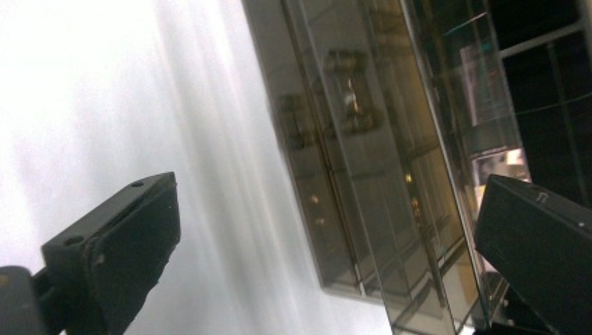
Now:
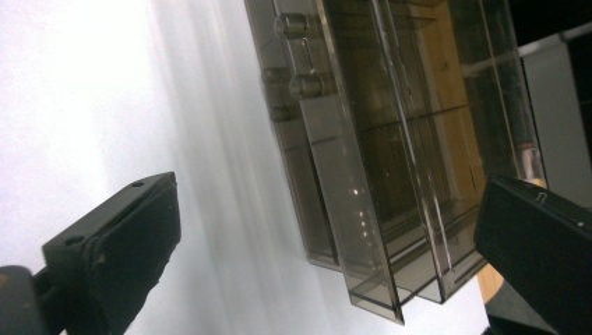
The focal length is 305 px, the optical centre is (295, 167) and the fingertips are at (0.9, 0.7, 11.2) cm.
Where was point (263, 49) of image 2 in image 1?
[270, 77]
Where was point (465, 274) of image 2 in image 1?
[497, 295]
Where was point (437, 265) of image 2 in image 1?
[480, 289]
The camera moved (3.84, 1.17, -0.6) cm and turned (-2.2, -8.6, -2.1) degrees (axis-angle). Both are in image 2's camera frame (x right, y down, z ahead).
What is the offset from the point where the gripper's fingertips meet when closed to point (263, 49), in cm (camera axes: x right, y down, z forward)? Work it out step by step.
In image 1: (270, 77)
Lens distortion: small
With the camera's turn undone = (270, 77) rotated by (2.2, 8.6, 2.1) degrees = (319, 64)
Disparity in x = 319 − 263 = 56 px
Pixels from centre = 319 − 295 = 24 px
Depth = (focal length × move right − pixels from centre × move ahead) / disparity = (305 × 3.84 − 24 × (-0.6)) / 56 = (1171.2 − (-14.4)) / 56 = 1185.6 / 56 = 21.2 cm
Right of the camera = (x − centre x) × depth / focal length = (263 − 295) × 21.2 / 305 = -2.2 cm
Down from the camera = (y − centre y) × depth / focal length = (49 − 167) × 21.2 / 305 = -8.2 cm
Offset = (right, down, depth) − fingertips = (-2.2, -8.2, 21.2) − (0.9, 0.7, 11.2) = (-3.1, -8.9, 10.0) cm
Between the fingers? no
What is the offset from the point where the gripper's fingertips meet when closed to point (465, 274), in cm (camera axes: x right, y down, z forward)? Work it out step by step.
In image 1: (497, 295)
Lens distortion: small
With the camera's turn undone = (497, 295) rotated by (2.2, 8.6, 2.1) degrees = (561, 305)
Disparity in x = 561 − 465 = 96 px
Pixels from centre = 561 − 295 = 266 px
Depth = (focal length × move right − pixels from centre × move ahead) / disparity = (305 × 3.84 − 266 × (-0.6)) / 96 = (1171.2 − (-159.6)) / 96 = 1330.8 / 96 = 13.9 cm
Right of the camera = (x − centre x) × depth / focal length = (465 − 295) × 13.9 / 305 = 7.7 cm
Down from the camera = (y − centre y) × depth / focal length = (274 − 167) × 13.9 / 305 = 4.9 cm
Offset = (right, down, depth) − fingertips = (7.7, 4.9, 13.9) − (0.9, 0.7, 11.2) = (6.8, 4.2, 2.7) cm
Between the fingers? no
